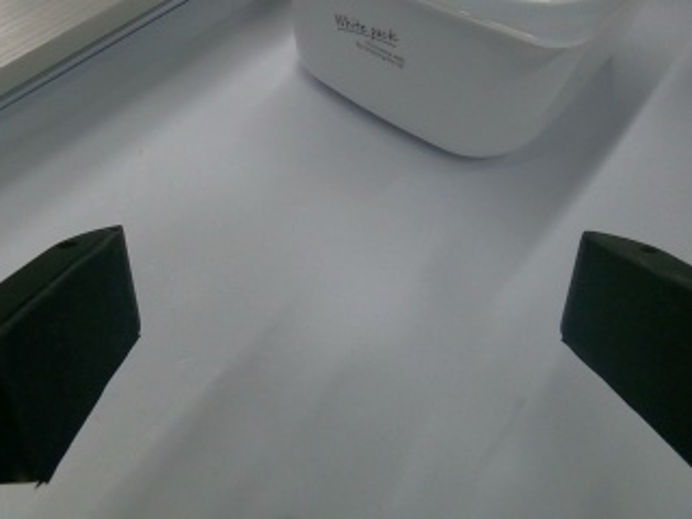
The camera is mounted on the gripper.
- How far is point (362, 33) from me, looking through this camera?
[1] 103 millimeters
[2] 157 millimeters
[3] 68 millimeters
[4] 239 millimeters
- 2
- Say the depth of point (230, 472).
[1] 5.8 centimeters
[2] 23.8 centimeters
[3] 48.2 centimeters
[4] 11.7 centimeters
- 4
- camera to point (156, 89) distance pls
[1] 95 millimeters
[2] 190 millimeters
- 2
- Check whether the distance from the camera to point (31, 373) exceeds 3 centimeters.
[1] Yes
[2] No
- 1
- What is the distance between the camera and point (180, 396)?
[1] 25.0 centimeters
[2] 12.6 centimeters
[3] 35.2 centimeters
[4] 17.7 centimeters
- 2
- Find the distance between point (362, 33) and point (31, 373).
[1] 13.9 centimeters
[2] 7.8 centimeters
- 1
